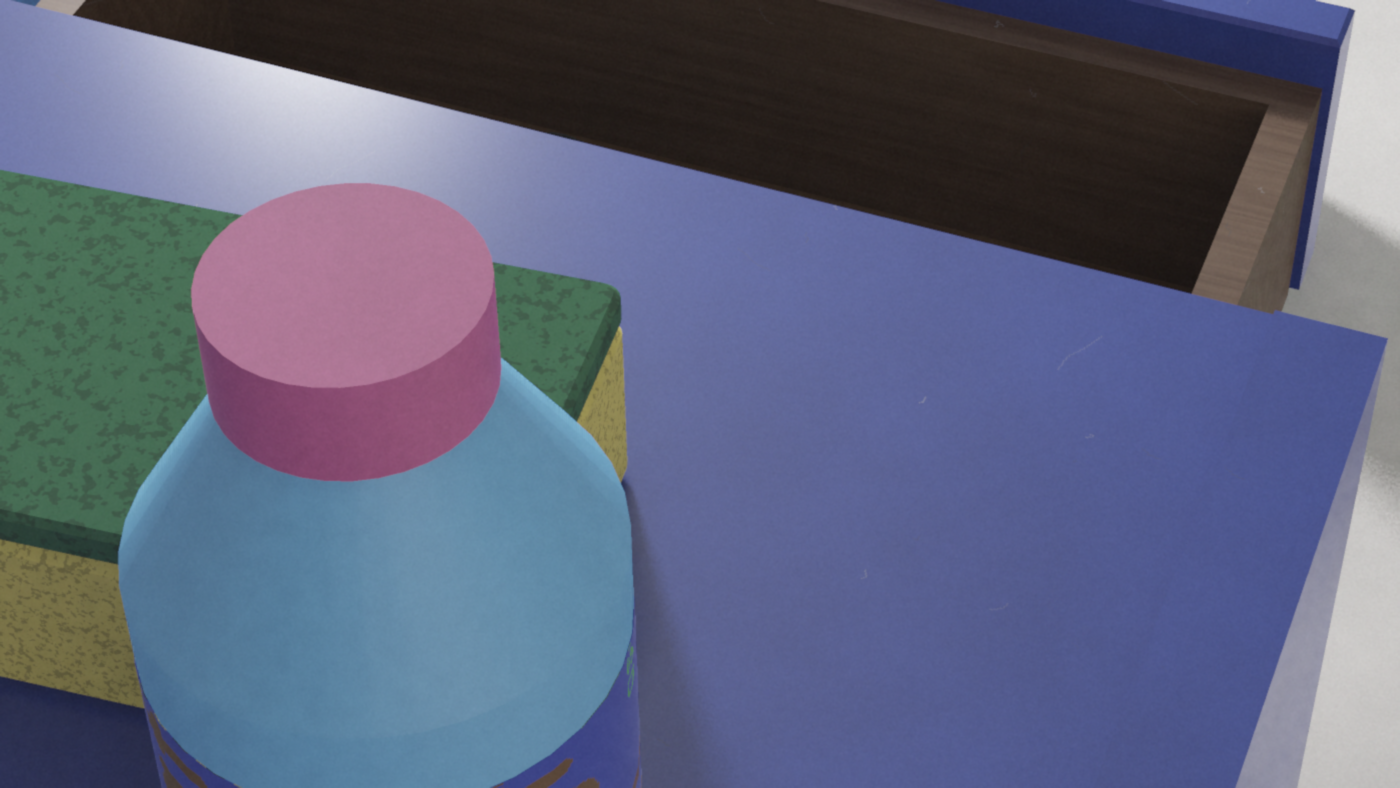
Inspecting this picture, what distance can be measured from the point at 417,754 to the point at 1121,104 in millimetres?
298

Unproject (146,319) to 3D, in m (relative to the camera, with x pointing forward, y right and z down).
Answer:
(0.429, -0.077, -0.010)

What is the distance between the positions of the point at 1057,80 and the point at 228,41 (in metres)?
0.184

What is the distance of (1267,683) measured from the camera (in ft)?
1.402

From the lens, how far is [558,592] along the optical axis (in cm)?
32.0

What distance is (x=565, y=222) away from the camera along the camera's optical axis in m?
0.498

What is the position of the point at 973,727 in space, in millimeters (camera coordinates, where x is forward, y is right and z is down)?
(423, 38, 46)

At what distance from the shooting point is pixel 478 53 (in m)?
0.632

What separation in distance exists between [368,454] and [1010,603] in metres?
0.158

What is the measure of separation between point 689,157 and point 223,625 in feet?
1.071

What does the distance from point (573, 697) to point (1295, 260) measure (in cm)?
30.8

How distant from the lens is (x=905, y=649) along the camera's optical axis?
1.421 feet

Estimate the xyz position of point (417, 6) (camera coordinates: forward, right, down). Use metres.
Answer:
(0.629, -0.058, -0.079)

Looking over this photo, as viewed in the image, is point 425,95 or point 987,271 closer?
point 987,271

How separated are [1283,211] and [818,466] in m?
0.140

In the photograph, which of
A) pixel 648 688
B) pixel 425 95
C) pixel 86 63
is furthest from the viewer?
pixel 425 95

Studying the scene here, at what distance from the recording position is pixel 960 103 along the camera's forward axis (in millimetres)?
593

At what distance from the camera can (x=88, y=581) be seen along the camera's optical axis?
1.338 feet

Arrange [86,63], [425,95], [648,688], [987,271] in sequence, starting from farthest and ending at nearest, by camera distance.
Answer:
[425,95] > [86,63] > [987,271] > [648,688]

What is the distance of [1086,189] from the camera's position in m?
0.595

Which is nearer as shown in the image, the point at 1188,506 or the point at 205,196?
the point at 1188,506

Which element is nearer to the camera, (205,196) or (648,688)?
(648,688)

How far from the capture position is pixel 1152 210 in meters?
0.593
